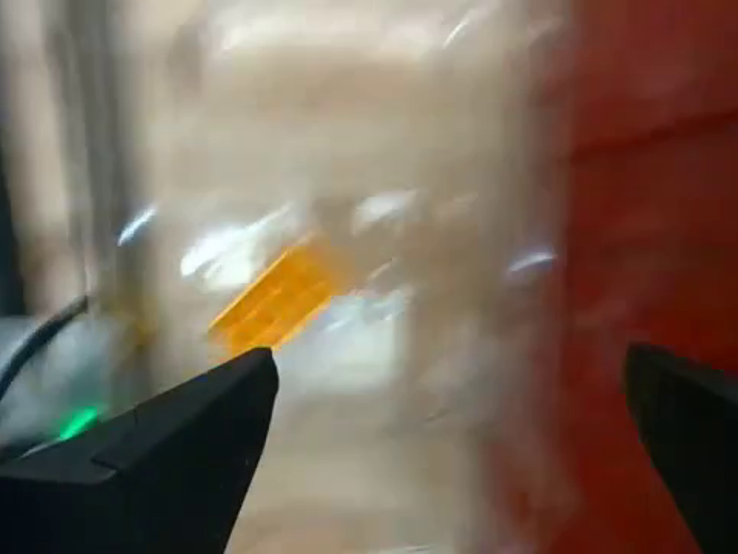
closer to camera: the spot at pixel (691, 407) or the spot at pixel (280, 76)? The spot at pixel (691, 407).
closer to camera: the spot at pixel (423, 416) or the spot at pixel (88, 90)? The spot at pixel (88, 90).
For this image, determine the depth of the spot at pixel (346, 176). 27 cm.
